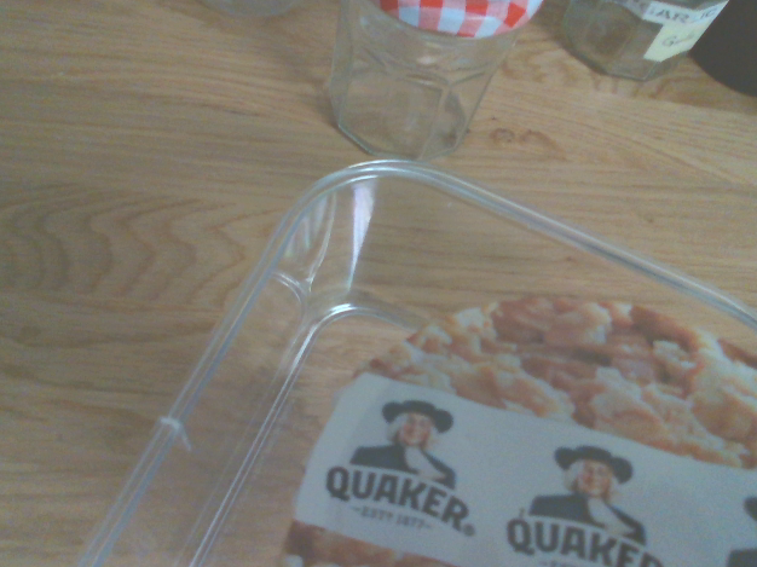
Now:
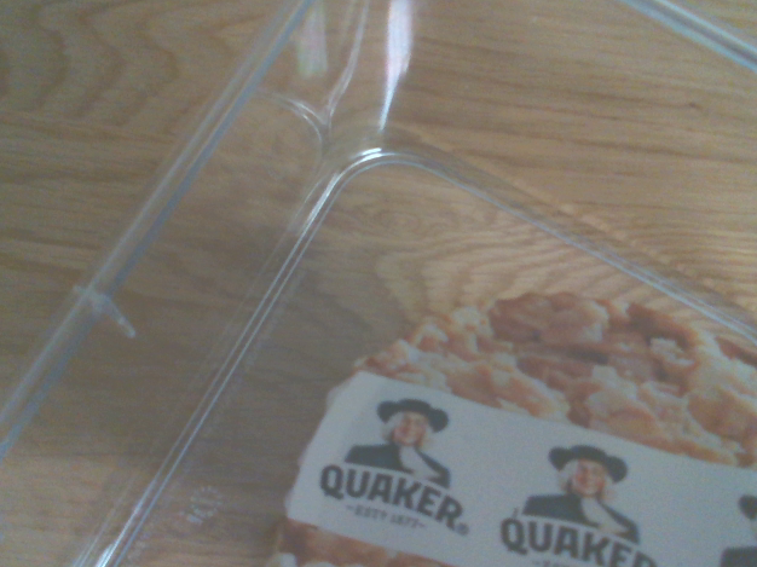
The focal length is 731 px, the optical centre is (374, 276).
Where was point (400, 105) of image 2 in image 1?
[357, 272]
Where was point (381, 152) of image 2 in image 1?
[345, 307]
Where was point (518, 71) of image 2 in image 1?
[440, 243]
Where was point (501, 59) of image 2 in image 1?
[428, 235]
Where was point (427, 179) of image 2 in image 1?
[380, 325]
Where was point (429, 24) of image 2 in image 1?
[375, 213]
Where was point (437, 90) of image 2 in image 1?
[383, 259]
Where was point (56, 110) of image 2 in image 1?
[106, 292]
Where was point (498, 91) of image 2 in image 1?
[427, 258]
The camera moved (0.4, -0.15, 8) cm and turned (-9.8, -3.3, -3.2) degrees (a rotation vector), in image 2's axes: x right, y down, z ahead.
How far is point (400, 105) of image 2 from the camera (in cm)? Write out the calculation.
Same point in image 1: (357, 272)
Lens distortion: small
With the camera's turn undone = (357, 272) rotated by (9.8, 3.3, 3.2) degrees = (403, 146)
Parallax in y = 146 - 105 = 41 px
Pixels from centre = 146 - 276 = -130 px
Depth = (focal length * move down - pixels from centre * move ahead) / parallax = (731 * (-0.15) - (-130) * 8) / 41 = (-109.65 - (-1040)) / 41 = 930.35 / 41 = 22.7 cm
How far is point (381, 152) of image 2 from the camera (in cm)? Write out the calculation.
Same point in image 1: (345, 307)
Lens distortion: small
With the camera's turn undone = (345, 307) rotated by (9.8, 3.3, 3.2) degrees = (389, 181)
Parallax in y = 181 - 152 = 29 px
Pixels from centre = 181 - 276 = -95 px
Depth = (focal length * move down - pixels from centre * move ahead) / parallax = (731 * (-0.15) - (-95) * 8) / 29 = (-109.65 - (-760)) / 29 = 650.35 / 29 = 22.4 cm
